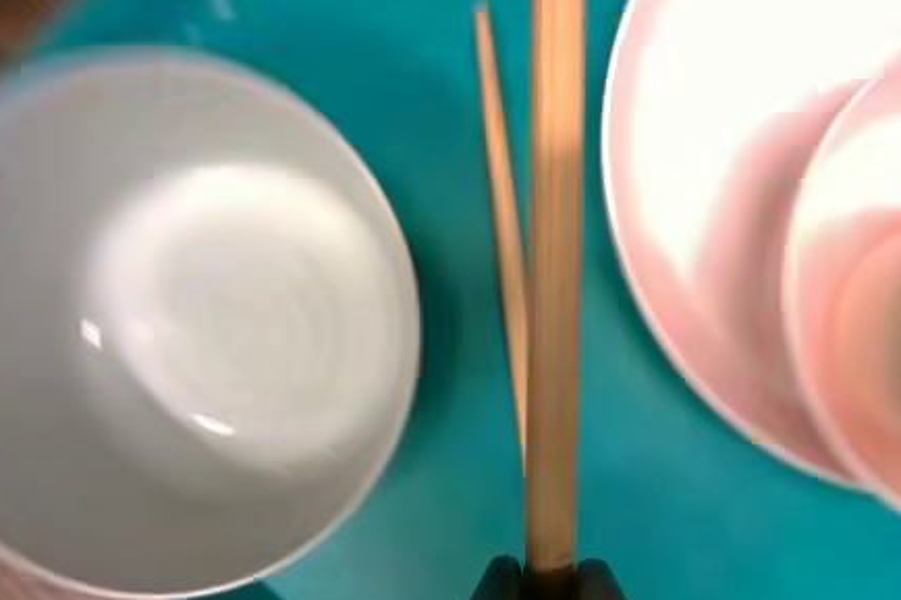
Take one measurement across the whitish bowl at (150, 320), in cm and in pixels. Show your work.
True size ≈ 12.0 cm
Opposite edges: (153, 48), (153, 596)
Apparent size = 596 − 48 = 548 px
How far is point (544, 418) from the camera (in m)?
0.088
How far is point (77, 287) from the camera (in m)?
0.182
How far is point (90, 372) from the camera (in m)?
0.186
